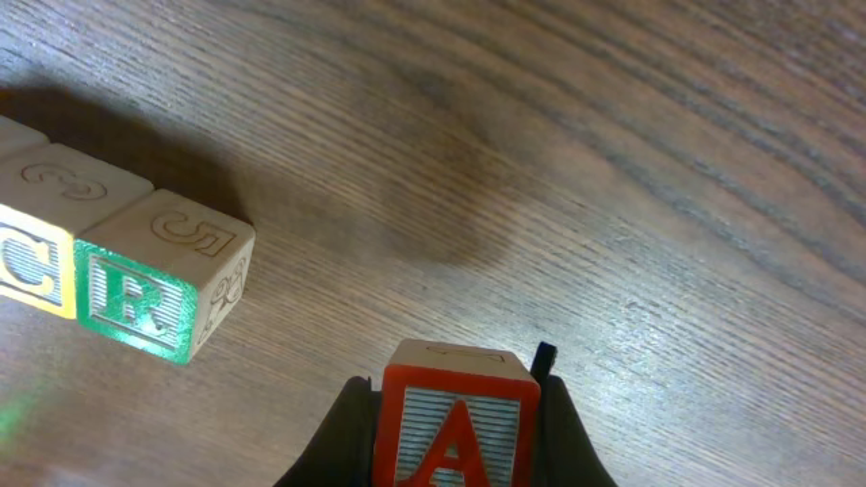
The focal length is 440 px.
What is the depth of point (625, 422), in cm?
15.0
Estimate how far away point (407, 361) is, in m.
0.077
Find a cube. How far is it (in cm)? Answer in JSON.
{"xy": [164, 257], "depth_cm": 10.5}
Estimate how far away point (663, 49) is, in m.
0.093
